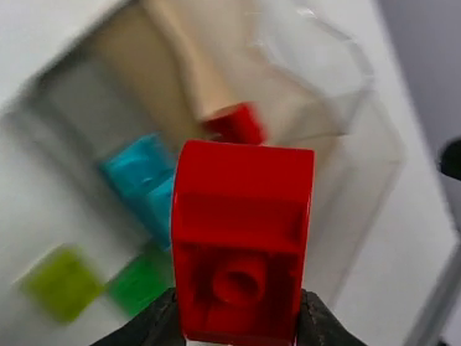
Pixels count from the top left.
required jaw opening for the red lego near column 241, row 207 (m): 0.033
